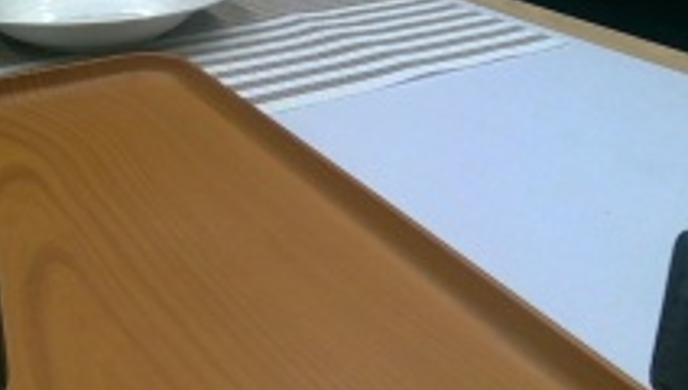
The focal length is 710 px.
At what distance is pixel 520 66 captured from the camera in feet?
1.549

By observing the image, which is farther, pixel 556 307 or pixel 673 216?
pixel 673 216

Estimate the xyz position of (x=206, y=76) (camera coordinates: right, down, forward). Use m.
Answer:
(-0.079, -0.067, 0.396)

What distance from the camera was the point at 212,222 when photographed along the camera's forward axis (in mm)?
285

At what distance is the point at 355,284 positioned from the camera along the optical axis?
257mm

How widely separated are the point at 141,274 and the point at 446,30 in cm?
34.6

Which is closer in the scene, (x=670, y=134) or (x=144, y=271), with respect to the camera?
(x=144, y=271)

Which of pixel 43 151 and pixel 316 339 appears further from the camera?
pixel 43 151

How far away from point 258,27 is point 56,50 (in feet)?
0.470

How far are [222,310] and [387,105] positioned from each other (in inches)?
7.90

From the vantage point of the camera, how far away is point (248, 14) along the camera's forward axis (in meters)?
0.542

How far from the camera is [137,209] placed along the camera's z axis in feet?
0.949

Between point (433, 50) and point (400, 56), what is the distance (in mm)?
26

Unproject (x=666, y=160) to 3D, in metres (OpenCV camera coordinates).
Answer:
(0.158, -0.017, 0.367)

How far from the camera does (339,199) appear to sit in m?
0.301

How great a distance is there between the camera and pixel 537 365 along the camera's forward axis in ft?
0.736

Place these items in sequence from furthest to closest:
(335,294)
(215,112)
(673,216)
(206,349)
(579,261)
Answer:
(215,112)
(673,216)
(579,261)
(335,294)
(206,349)

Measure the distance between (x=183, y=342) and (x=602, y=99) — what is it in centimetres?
30.8

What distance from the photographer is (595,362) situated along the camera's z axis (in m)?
0.213

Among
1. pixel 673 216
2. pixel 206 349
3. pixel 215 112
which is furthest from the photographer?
pixel 215 112

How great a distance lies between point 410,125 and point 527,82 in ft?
0.337

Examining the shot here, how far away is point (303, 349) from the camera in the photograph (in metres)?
0.225

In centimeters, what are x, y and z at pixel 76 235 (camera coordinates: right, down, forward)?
(-10.6, 1.6, 26.9)
